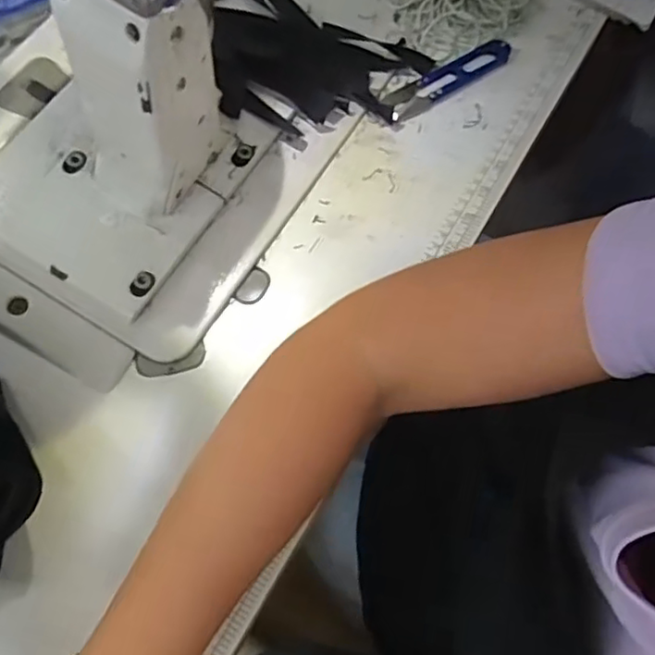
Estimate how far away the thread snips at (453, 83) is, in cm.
48.1
